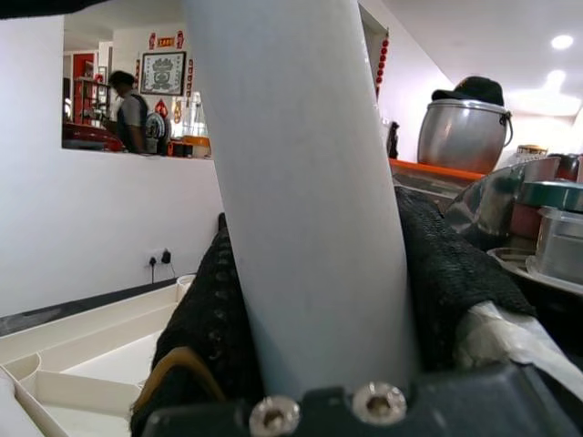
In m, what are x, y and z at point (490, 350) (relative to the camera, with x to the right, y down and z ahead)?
(0.037, 0.025, 0.068)

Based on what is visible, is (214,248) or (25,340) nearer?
(214,248)

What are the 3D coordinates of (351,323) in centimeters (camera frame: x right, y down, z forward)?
(1.0, 1.8, 6.2)

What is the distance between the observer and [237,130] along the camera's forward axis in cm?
6.3

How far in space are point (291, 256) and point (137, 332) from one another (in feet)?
1.351

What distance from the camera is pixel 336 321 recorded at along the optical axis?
2.42 inches

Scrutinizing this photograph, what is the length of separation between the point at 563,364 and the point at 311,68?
0.068 meters

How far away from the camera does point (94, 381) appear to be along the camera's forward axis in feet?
1.047

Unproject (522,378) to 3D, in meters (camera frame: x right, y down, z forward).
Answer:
(0.039, 0.028, 0.062)

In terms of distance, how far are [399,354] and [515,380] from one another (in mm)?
19

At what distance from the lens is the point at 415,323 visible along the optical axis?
0.220 feet

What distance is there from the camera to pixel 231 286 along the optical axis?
6.6cm

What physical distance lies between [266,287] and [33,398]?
1.128ft

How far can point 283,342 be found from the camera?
0.206ft

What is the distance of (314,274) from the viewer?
6.1 cm

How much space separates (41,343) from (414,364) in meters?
0.383

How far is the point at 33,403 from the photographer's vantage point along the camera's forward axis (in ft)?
0.954

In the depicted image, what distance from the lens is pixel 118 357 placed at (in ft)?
1.217

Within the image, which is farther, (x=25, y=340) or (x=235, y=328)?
(x=25, y=340)
